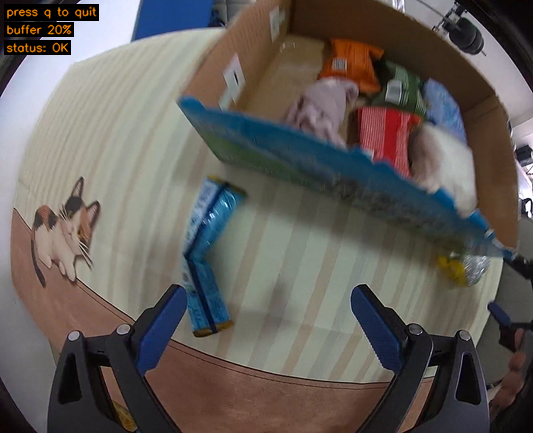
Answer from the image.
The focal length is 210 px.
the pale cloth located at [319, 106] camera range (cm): 16.7
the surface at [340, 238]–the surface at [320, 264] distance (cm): 3.5
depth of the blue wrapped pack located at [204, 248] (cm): 19.9
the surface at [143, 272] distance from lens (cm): 20.3
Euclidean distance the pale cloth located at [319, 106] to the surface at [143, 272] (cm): 26.0
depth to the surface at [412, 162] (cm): 16.2
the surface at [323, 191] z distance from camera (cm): 19.7
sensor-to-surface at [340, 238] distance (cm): 20.9
